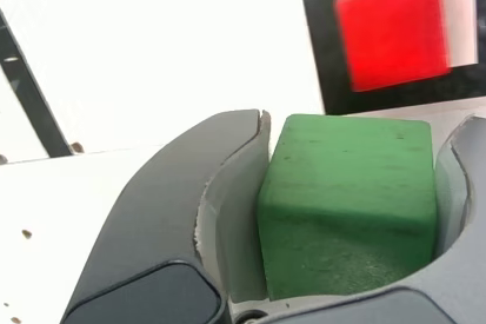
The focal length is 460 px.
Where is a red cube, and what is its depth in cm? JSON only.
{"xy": [391, 17], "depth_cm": 18.4}
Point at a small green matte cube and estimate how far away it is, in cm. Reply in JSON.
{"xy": [346, 213], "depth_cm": 10.2}
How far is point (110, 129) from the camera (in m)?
0.288
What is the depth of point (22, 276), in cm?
38.2
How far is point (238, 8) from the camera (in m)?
0.235
